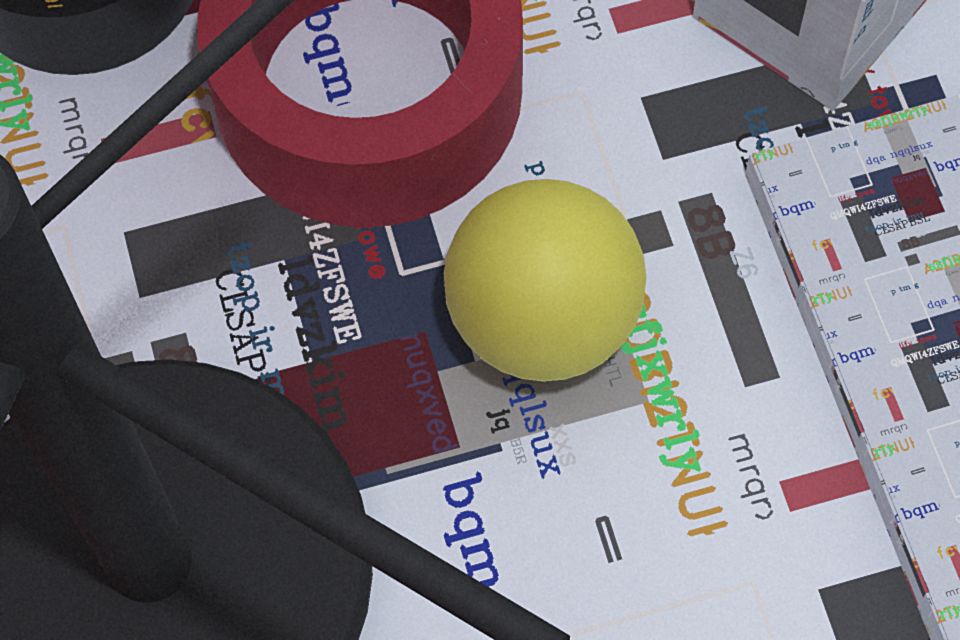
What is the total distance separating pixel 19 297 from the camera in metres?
0.472

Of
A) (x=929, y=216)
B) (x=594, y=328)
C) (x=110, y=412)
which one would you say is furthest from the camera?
(x=929, y=216)

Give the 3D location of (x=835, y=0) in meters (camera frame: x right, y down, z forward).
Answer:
(0.118, -0.106, 0.711)

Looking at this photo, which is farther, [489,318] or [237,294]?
[237,294]

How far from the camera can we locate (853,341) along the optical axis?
0.716 metres

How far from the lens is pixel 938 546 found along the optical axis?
27.07 inches

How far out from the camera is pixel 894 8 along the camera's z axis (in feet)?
2.449

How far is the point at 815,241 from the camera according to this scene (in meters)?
0.731

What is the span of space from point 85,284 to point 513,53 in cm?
16.9

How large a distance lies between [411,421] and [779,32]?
0.616 feet

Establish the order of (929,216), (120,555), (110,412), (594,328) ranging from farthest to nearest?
1. (929,216)
2. (594,328)
3. (120,555)
4. (110,412)

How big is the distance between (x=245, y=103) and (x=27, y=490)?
0.147m

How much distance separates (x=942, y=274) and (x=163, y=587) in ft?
0.915

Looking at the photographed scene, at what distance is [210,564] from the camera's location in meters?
0.691

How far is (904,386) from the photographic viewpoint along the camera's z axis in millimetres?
709

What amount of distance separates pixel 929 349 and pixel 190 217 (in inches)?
10.20

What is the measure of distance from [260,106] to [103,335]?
0.097 meters

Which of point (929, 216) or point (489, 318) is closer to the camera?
point (489, 318)

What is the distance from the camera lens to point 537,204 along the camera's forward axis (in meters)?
0.684

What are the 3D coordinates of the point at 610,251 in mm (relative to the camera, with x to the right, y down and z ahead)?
(41, -22, 683)

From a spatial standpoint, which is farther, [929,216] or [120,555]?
[929,216]

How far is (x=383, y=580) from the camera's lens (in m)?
0.703

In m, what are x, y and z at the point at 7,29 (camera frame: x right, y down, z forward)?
(-0.167, -0.103, 0.758)
